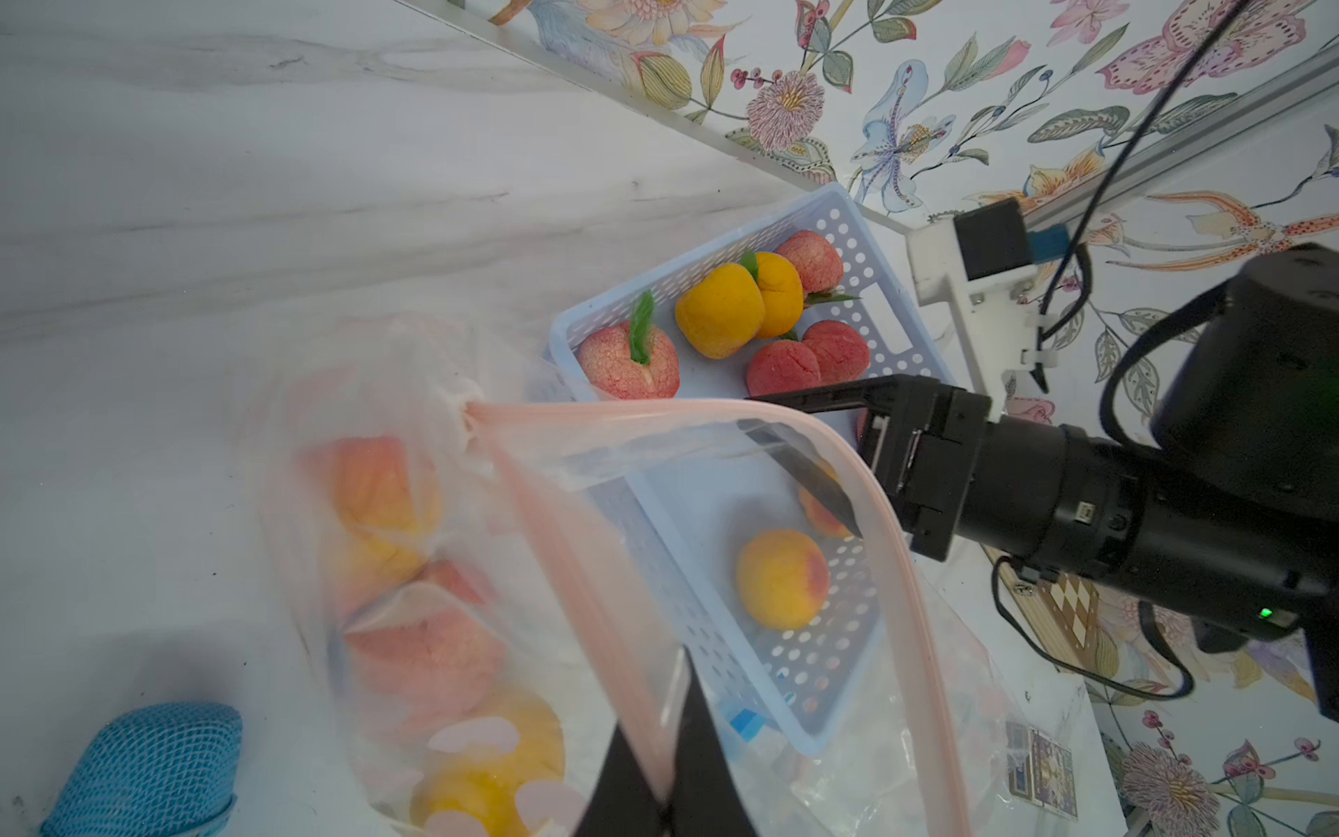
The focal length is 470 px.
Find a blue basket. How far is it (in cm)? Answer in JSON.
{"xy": [797, 678], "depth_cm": 28.5}
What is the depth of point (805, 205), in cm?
38.4
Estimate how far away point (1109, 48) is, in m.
0.483
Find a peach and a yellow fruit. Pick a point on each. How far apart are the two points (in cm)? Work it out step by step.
Peach: pixel (783, 582), depth: about 29.9 cm
Yellow fruit: pixel (718, 312), depth: about 32.8 cm
Offset across the image: about 17.1 cm
Depth offset = 32.8 - 29.9 = 2.9 cm
Total distance = sqrt(offset across the image^2 + depth offset^2) = sqrt(17.1^2 + 2.9^2) = 17.3 cm
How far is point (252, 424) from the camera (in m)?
0.222
